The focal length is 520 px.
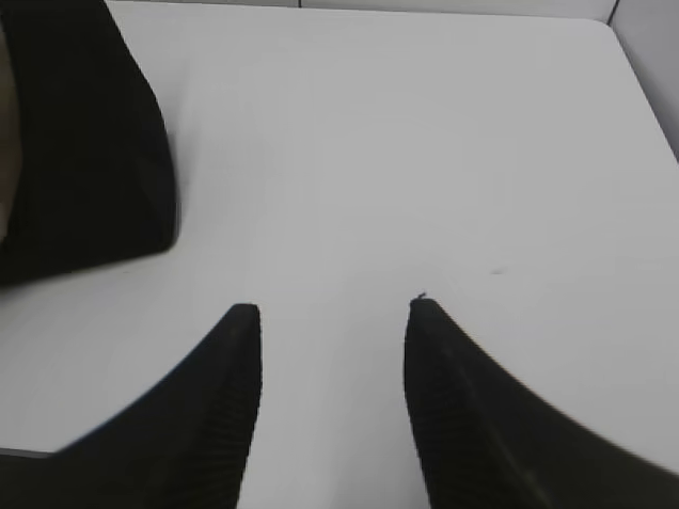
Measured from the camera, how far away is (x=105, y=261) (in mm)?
433

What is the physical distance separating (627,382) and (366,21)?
19.17 inches

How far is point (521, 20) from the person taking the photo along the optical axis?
0.621 m

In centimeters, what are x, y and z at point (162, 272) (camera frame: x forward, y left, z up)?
(42.8, 14.3, -1.5)

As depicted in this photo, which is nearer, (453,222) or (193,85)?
(453,222)

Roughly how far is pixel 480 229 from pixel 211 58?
1.217ft

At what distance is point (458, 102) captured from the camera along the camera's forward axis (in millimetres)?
536

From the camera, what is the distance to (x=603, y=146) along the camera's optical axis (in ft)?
1.606

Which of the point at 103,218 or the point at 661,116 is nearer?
the point at 103,218

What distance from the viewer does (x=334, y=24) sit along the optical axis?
631 mm

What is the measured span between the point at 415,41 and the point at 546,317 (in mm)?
373

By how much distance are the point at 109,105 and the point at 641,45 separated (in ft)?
1.833

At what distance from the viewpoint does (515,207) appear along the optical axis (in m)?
0.448

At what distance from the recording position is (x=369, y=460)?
0.340 meters

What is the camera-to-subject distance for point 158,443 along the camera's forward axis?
69 mm

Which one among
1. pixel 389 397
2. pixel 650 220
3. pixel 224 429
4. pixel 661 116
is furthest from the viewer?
pixel 661 116

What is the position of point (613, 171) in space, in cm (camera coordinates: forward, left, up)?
(47.0, -24.5, 7.5)

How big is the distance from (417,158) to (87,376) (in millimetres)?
328

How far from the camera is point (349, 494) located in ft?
1.085

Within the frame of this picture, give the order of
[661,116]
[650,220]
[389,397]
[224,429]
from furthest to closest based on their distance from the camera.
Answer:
1. [661,116]
2. [650,220]
3. [389,397]
4. [224,429]

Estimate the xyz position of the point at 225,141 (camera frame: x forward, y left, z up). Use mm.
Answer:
(511, 112, 111)

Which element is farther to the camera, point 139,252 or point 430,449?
point 139,252

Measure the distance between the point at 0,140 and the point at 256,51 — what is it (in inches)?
12.93
